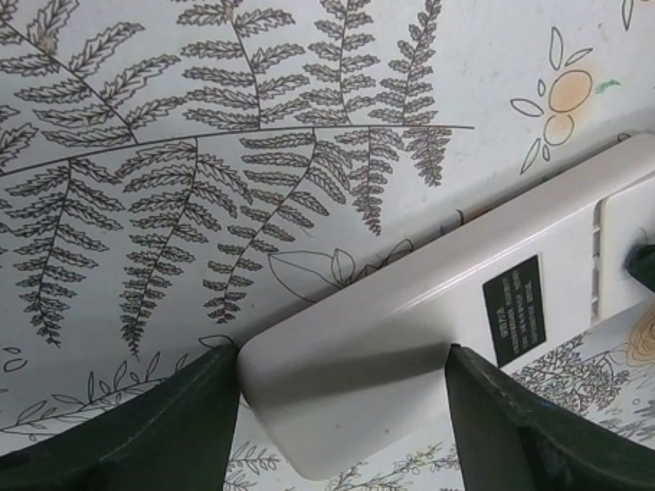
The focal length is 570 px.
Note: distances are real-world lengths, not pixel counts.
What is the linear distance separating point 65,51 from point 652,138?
0.14 metres

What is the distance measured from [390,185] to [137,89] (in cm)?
6.1

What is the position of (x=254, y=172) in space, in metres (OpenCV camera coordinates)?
(-0.016, -0.016, 0.125)

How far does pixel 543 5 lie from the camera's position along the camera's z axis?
128 millimetres

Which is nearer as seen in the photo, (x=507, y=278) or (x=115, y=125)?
(x=115, y=125)

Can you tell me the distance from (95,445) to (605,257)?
134 mm

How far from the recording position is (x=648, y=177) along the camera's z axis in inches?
5.68

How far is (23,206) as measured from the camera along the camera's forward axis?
0.11 m

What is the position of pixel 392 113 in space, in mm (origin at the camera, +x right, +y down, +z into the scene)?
(15, -30, 129)

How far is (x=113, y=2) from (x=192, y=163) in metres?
0.03

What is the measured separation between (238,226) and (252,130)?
2.3 cm

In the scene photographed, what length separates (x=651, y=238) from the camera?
0.511 feet

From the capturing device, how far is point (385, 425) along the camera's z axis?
0.15 m

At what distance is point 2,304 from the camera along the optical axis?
12.1cm

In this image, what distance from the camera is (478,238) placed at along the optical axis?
0.14 metres

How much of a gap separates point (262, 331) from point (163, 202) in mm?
40

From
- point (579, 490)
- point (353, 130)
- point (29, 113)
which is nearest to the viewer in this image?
point (579, 490)

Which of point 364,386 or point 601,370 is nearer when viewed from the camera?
point 364,386

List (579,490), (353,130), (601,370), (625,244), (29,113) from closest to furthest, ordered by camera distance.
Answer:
(579,490) < (29,113) < (353,130) < (625,244) < (601,370)

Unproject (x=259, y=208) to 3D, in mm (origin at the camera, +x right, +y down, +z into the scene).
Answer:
(-15, -8, 130)

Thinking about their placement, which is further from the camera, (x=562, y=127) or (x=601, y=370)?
(x=601, y=370)

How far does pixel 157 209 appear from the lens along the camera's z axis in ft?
0.40

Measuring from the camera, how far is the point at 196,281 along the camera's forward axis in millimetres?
134
